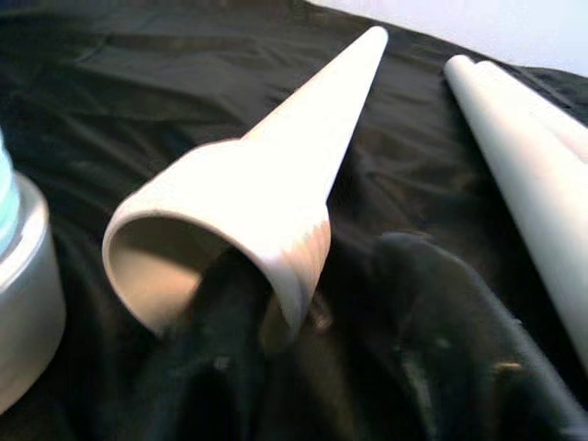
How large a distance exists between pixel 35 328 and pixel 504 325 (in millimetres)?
99

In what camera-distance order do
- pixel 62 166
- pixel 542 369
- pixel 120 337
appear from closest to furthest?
pixel 542 369 → pixel 120 337 → pixel 62 166

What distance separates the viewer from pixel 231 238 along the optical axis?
0.066 meters

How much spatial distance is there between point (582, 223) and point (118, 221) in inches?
5.39

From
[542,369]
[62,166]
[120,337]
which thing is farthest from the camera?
[62,166]

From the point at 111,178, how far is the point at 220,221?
0.315ft

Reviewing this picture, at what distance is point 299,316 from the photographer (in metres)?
0.084

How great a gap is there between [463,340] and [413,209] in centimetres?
10.5

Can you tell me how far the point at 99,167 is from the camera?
0.485 feet

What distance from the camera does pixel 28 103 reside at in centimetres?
18.2

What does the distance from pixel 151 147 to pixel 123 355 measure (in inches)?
3.84

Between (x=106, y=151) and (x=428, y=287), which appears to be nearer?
(x=428, y=287)

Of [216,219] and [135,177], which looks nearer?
[216,219]

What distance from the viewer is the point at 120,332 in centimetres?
9.0

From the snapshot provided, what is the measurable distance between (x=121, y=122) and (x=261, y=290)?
0.145 metres

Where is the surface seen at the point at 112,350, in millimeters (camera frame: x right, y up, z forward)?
(-47, -34, 94)

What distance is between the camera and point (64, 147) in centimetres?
15.6

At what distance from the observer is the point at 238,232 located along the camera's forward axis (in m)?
0.067

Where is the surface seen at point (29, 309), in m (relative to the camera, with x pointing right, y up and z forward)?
(-0.060, -0.021, 0.082)

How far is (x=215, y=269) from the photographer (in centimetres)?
7.6

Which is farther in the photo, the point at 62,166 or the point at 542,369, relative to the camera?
the point at 62,166

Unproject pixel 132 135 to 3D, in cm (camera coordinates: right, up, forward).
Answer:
(-7.6, 3.8, 17.1)

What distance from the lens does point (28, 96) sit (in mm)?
187
